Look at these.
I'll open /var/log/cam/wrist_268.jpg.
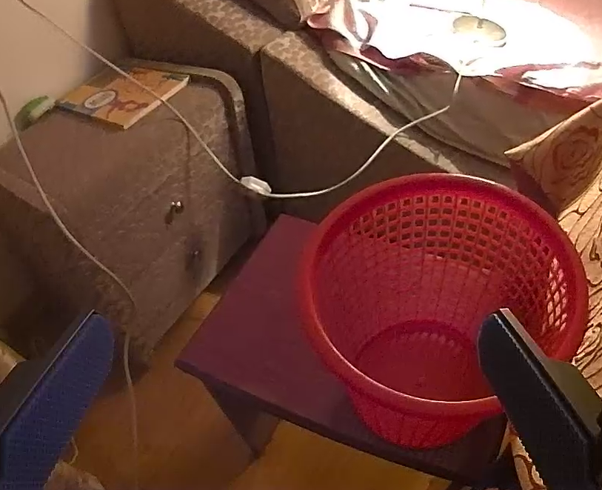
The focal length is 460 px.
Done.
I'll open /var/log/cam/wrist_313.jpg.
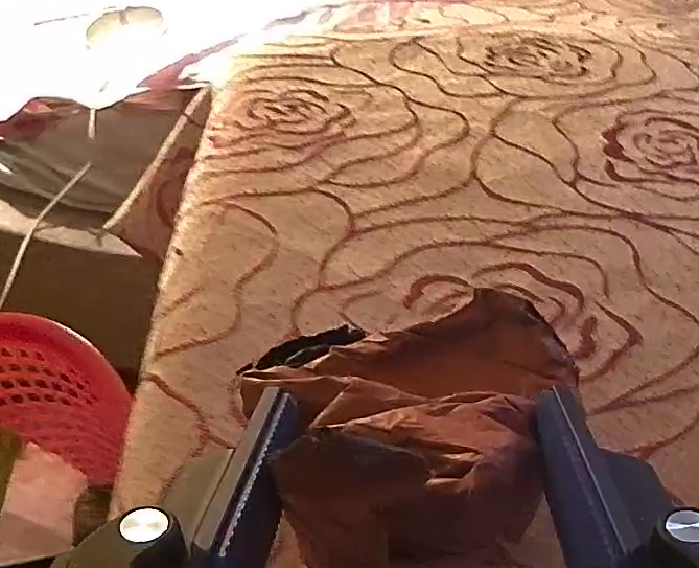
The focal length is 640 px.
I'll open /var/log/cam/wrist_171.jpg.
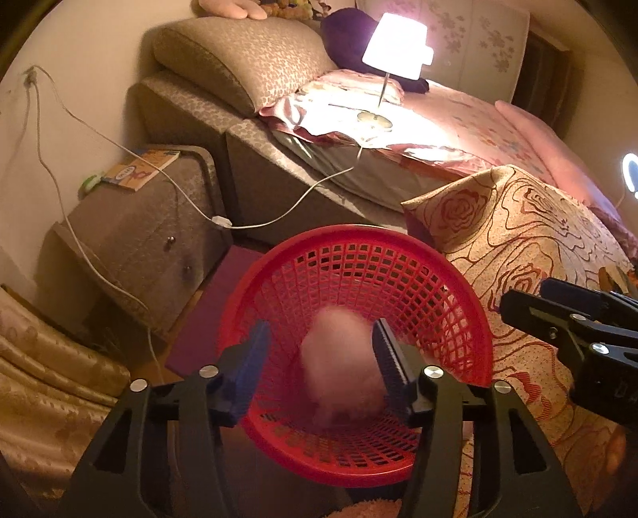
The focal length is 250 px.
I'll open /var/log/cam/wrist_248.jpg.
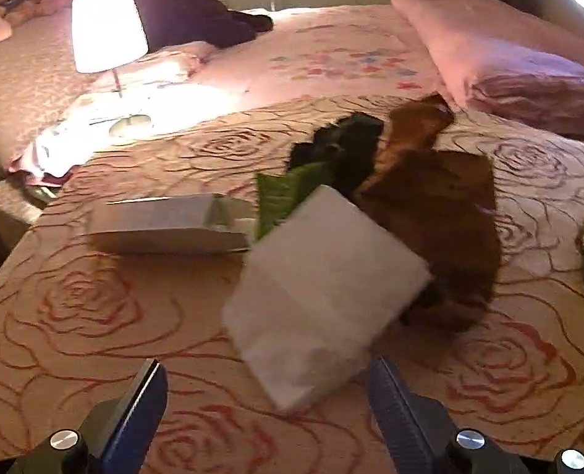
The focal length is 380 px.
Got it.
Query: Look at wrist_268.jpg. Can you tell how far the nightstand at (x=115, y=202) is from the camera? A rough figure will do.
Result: The camera is 693mm from the nightstand at (x=115, y=202).
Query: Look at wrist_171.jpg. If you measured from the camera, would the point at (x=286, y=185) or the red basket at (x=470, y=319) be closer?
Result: Going with the red basket at (x=470, y=319).
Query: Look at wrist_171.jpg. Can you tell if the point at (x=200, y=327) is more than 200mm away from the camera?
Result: Yes.
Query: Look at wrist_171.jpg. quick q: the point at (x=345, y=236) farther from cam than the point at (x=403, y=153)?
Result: No.
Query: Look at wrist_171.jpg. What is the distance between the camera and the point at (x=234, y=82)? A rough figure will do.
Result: It's 534mm away.
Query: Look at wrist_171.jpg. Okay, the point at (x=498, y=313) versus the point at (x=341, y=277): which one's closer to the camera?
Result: the point at (x=498, y=313)
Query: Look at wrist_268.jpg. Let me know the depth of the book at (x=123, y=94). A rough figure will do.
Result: The camera is 823mm from the book at (x=123, y=94).
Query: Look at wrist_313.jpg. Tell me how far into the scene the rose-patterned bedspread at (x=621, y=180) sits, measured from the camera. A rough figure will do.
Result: The depth is 254mm.
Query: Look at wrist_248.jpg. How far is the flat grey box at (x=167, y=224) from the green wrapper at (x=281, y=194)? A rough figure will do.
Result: That's roughly 69mm.
